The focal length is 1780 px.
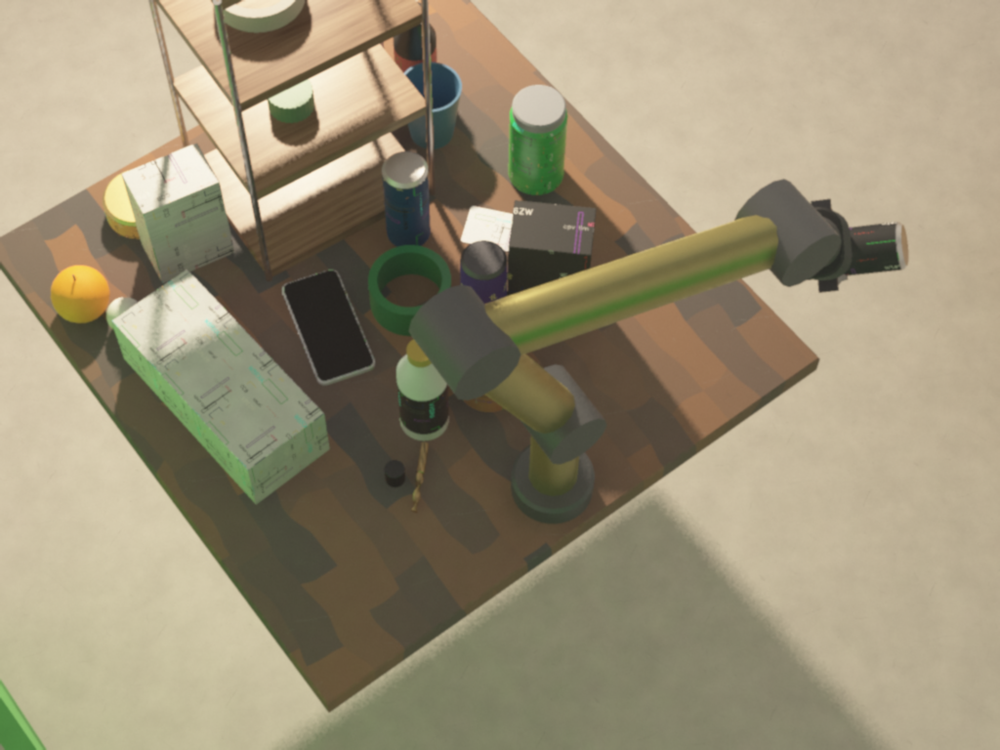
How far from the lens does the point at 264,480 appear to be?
195.5cm

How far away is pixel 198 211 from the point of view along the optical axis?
2046 mm

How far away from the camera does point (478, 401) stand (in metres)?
2.020

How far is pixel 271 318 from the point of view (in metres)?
2.102

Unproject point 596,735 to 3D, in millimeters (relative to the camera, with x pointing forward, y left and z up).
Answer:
(2739, -148, -555)

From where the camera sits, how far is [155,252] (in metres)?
2.068

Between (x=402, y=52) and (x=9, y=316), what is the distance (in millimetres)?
1218

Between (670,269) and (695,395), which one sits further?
(695,395)

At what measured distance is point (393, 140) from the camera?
2.215 metres

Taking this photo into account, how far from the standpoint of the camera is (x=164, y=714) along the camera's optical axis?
9.018 feet

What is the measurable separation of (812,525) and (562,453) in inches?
46.87

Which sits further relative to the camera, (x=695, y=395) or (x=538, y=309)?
(x=695, y=395)

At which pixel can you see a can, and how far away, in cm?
[406, 198], 205.6 cm

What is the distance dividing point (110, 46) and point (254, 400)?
5.450 ft

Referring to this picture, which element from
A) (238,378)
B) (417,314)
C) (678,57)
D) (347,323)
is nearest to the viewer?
(417,314)

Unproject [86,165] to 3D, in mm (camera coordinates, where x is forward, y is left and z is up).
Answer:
(3262, 757, 384)

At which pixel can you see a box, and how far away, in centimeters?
(222, 386), 195.8 centimeters

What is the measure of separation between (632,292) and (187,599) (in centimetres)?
143.6

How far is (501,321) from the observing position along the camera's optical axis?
1.580 metres
